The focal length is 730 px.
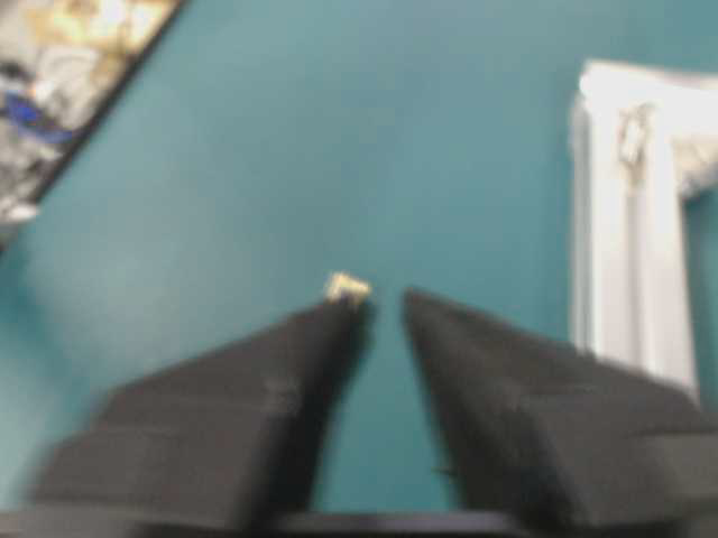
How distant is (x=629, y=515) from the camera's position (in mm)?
66

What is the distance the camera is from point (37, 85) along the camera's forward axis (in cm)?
34.8

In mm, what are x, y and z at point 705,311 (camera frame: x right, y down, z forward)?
(131, 12, 272)

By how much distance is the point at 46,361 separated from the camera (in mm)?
262

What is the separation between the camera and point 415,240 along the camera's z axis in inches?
11.68

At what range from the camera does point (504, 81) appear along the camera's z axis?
364 mm

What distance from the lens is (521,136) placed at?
1.106 feet

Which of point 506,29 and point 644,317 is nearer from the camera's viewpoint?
point 644,317

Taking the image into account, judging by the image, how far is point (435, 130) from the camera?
340 millimetres

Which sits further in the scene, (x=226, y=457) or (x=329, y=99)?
(x=329, y=99)

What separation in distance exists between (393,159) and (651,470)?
0.267 m

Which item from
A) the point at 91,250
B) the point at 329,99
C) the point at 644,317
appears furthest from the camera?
the point at 329,99

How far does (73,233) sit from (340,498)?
15.9 cm

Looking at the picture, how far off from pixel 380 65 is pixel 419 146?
0.216 feet

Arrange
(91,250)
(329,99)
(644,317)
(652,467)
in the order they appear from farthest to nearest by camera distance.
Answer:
(329,99) → (91,250) → (644,317) → (652,467)

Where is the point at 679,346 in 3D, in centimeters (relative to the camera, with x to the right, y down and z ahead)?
(10.6, 2.2, 23.8)

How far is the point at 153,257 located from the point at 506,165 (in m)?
0.158

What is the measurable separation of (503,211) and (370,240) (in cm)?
5.8

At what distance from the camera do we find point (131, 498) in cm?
6.8

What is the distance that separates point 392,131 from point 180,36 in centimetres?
13.4

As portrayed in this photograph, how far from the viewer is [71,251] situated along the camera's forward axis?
29.5 centimetres

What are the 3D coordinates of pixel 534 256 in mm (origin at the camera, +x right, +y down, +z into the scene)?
(72, -9, 290)

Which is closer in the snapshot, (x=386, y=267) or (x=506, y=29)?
(x=386, y=267)
